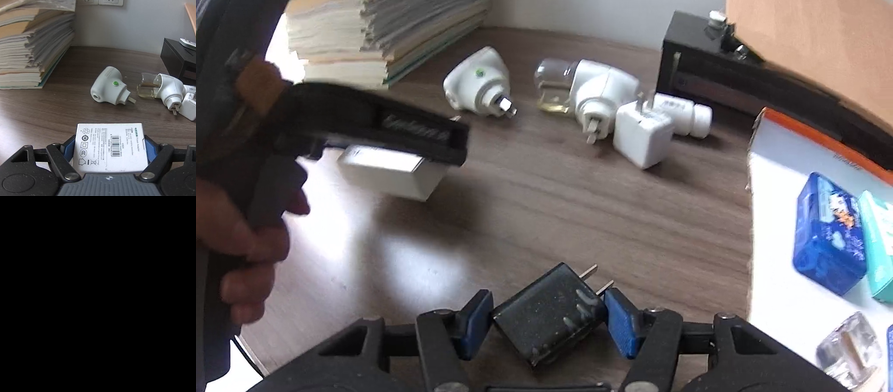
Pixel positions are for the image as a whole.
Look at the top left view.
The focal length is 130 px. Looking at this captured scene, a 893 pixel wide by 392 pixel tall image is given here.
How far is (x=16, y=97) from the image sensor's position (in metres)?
0.25

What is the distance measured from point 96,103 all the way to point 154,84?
0.11 meters

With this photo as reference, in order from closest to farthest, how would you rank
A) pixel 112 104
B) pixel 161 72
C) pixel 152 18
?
pixel 112 104 → pixel 161 72 → pixel 152 18

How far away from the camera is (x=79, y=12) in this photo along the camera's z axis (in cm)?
39.1

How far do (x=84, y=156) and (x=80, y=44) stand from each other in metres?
0.45

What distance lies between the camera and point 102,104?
0.23 metres

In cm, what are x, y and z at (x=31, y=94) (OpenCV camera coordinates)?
(-14.8, -1.0, 25.9)

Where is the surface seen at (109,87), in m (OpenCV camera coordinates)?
(0.018, -0.016, 0.207)

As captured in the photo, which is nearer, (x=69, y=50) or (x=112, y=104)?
(x=112, y=104)

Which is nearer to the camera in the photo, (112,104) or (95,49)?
(112,104)

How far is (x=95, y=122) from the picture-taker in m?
0.20

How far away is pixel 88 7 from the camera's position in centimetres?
37.3

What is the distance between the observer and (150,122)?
0.20 meters

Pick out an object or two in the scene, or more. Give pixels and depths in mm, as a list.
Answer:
- white cube charger [190,107]: 186 mm
- white adapter box [111,145]: 119 mm

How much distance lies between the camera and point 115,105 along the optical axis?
231 mm

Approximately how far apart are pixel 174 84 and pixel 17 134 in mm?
292

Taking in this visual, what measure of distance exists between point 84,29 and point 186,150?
477 millimetres

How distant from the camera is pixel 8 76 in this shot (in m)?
0.26
